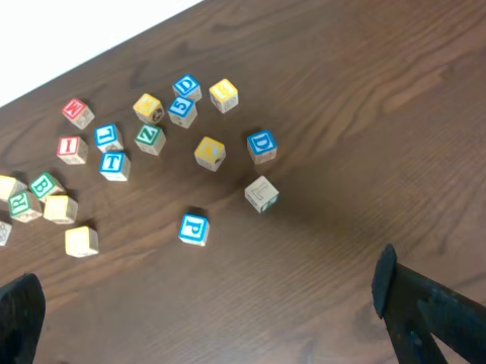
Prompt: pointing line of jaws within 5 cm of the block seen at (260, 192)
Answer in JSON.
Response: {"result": false}

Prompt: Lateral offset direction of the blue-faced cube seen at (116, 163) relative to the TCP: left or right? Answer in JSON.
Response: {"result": "left"}

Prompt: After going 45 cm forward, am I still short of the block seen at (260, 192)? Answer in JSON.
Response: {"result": false}

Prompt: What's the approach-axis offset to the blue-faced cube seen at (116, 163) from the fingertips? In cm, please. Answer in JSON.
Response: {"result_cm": 33.6}

